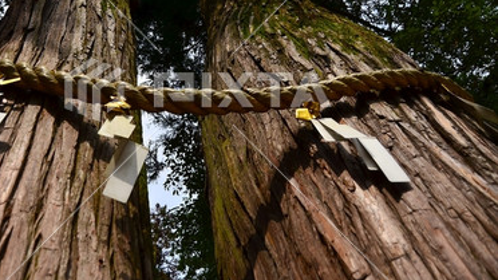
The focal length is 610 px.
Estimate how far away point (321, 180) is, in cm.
231.7
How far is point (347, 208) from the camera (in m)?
2.17
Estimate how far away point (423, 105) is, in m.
2.55
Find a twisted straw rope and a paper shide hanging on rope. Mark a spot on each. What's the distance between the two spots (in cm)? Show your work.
Twisted straw rope: at (174, 95), depth ~ 238.9 cm
Paper shide hanging on rope: at (359, 142), depth ~ 228.6 cm
Difference across the image ~ 71.3 cm
Depth difference = 238.9 - 228.6 = 10.3 cm
Total distance = sqrt(difference across the image**2 + depth difference**2) = sqrt(71.3**2 + 10.3**2) = 72.0 cm
